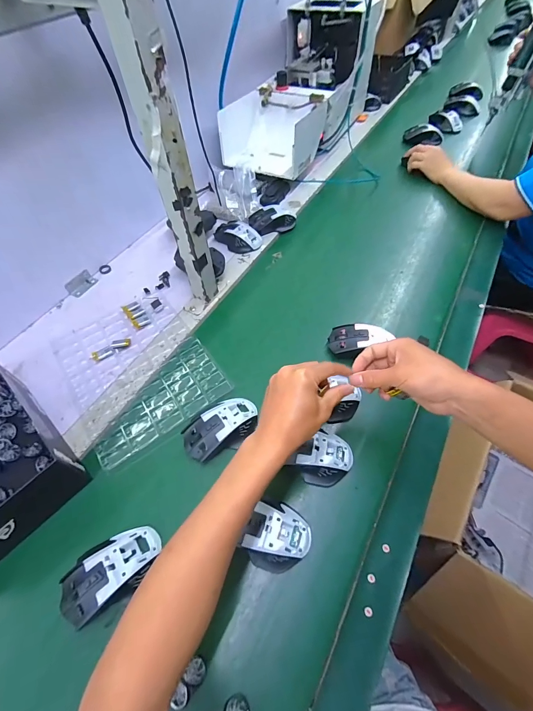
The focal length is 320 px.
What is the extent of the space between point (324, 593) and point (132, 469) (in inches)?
11.54

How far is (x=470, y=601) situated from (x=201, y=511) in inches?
17.51

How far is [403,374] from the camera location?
350 millimetres

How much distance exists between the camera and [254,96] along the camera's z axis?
0.894 m

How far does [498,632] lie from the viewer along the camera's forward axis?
1.493 feet

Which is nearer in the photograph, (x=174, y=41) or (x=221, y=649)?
(x=221, y=649)

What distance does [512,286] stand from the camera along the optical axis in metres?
0.899

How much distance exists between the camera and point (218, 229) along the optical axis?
0.750m

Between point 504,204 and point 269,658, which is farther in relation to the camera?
point 504,204

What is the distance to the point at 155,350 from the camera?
0.582 metres

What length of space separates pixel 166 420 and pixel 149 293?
29.7 centimetres

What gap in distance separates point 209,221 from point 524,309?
0.889 m

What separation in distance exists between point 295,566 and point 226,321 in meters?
0.421

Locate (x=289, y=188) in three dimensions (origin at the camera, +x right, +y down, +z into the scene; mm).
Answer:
(62, -451, 869)

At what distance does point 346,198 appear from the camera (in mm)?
849

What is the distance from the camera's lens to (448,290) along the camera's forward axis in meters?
0.647

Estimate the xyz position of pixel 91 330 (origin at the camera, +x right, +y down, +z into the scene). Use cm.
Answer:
(-33.1, -4.6, 61.0)

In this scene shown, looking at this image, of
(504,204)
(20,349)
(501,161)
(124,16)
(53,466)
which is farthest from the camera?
(501,161)

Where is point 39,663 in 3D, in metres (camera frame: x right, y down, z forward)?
(-0.256, 0.349, 0.364)

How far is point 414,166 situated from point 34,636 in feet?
3.868

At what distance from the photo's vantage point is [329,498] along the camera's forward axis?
0.436m

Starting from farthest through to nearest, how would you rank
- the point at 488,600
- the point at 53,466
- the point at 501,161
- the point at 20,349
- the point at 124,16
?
the point at 501,161 > the point at 20,349 > the point at 488,600 > the point at 53,466 > the point at 124,16
